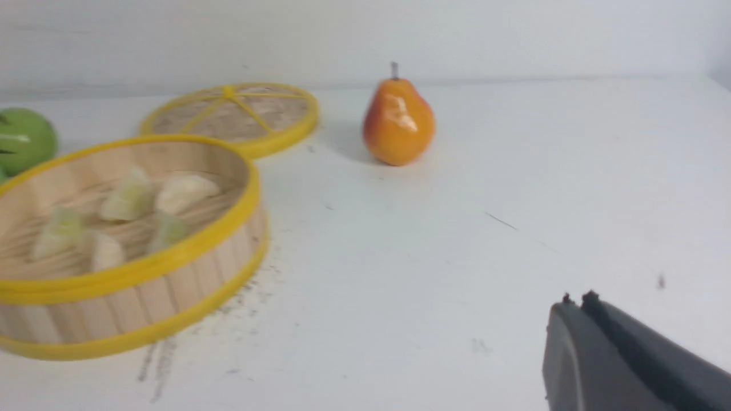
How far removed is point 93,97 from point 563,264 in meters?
0.731

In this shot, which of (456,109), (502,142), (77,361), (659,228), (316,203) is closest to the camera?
(77,361)

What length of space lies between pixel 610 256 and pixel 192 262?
0.321 m

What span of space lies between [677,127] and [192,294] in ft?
1.814

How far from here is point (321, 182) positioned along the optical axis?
55.0cm

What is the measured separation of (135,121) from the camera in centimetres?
70.6

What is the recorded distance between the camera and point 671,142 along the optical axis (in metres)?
0.571

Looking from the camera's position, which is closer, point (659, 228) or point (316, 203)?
point (659, 228)

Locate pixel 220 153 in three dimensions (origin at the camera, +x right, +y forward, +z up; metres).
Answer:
(-0.148, 0.495, 0.059)

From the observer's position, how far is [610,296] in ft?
1.244

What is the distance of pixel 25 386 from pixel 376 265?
0.847ft

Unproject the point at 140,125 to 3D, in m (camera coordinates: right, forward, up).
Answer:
(-0.291, 0.644, 0.111)

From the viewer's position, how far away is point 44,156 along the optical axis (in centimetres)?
55.7

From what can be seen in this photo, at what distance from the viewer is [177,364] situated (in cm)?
35.3

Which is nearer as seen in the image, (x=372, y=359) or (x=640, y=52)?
(x=372, y=359)

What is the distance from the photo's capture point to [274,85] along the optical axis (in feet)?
2.333

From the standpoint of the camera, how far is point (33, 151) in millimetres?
541

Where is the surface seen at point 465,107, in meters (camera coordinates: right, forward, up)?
(0.120, 0.694, 0.145)

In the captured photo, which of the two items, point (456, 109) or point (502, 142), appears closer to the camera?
point (502, 142)

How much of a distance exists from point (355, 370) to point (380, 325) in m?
0.043

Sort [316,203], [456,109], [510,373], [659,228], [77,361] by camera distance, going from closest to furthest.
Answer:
1. [510,373]
2. [77,361]
3. [659,228]
4. [316,203]
5. [456,109]

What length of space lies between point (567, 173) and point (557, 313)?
0.458 m

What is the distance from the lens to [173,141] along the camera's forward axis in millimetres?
509
